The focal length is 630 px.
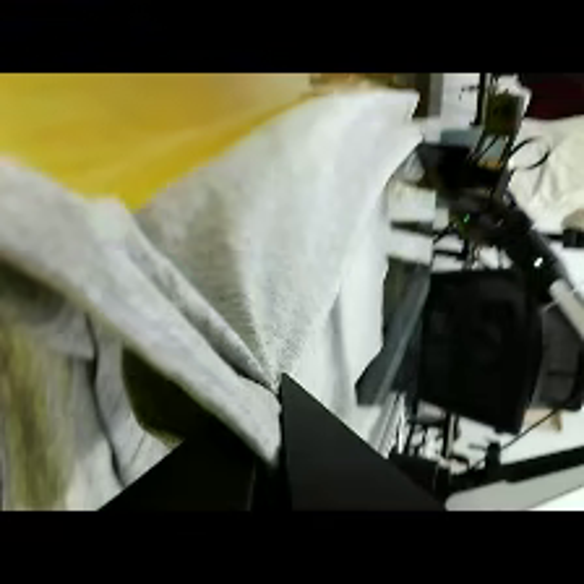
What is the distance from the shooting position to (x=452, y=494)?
83.1 cm

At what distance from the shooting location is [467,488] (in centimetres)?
82.6

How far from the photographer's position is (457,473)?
2.849 feet

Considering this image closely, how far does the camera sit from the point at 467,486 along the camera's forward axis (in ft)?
2.730

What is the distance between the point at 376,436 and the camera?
879 mm

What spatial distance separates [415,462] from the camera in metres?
0.881
